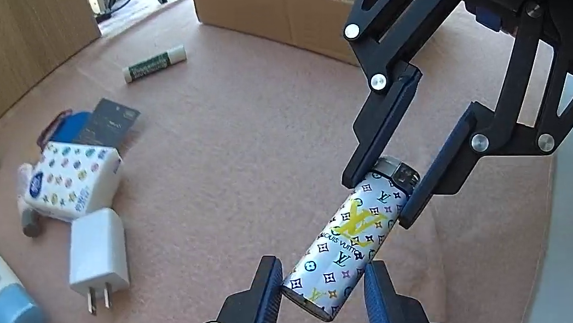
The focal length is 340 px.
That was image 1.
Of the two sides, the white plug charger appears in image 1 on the left.
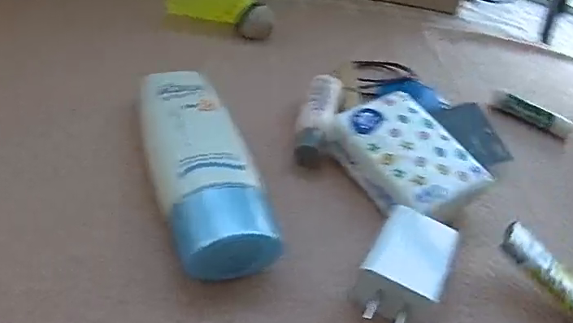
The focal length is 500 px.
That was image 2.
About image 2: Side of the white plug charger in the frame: right.
